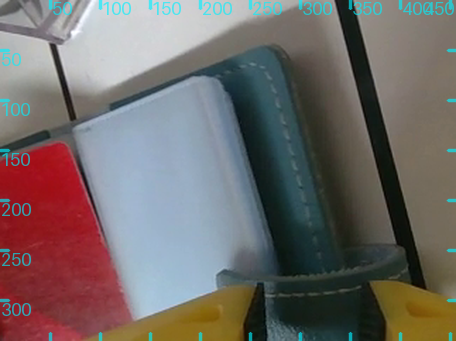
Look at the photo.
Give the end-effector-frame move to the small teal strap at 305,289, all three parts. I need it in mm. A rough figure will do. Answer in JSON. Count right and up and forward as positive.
{"right_mm": -1, "up_mm": 0, "forward_mm": 5}
